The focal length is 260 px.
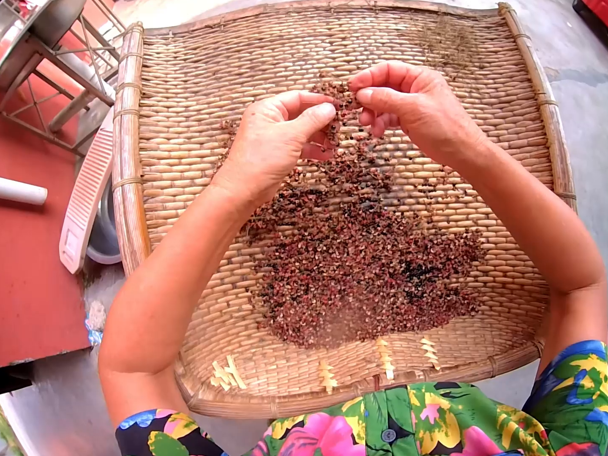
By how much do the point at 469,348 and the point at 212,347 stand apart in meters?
0.369

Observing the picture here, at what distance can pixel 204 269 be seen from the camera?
0.657 ft

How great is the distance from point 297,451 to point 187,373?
15.4 centimetres

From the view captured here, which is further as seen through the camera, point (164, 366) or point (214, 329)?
point (214, 329)

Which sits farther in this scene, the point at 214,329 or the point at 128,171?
the point at 214,329

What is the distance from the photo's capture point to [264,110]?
189 mm

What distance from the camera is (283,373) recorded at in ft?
1.082

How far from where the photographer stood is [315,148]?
0.787ft

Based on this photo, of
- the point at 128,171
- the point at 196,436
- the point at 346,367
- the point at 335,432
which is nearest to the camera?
the point at 196,436

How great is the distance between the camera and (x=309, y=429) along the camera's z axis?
0.213m

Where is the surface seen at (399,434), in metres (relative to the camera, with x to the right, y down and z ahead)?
(0.093, 0.202, 0.183)

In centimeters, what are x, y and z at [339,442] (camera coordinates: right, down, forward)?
(3.2, 20.0, 18.1)

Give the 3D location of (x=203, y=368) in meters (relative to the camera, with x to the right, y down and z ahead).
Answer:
(-0.135, 0.184, 0.291)

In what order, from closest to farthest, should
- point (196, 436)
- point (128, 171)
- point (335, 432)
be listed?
point (196, 436)
point (335, 432)
point (128, 171)

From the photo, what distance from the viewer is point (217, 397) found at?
25.9 cm

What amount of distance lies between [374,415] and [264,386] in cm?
16.8

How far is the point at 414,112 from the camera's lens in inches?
6.71

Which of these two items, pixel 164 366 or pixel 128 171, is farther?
pixel 128 171

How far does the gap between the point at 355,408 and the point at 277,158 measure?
0.814ft

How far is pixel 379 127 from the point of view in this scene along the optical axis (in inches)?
8.50

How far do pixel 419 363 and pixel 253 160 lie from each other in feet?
1.006

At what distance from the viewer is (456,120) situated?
6.39 inches

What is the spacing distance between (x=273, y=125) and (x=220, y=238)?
0.314ft
